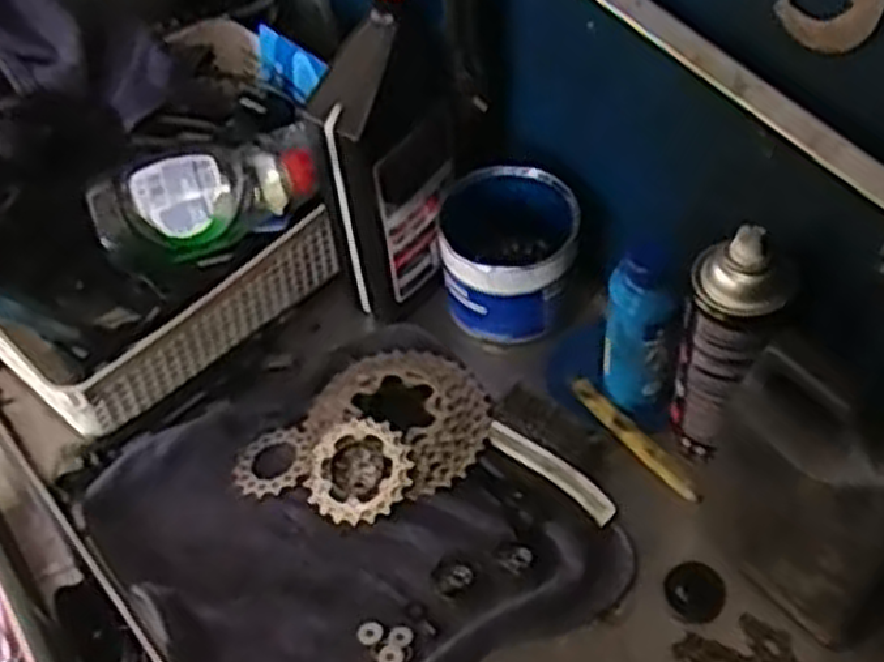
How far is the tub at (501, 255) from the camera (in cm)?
77.9
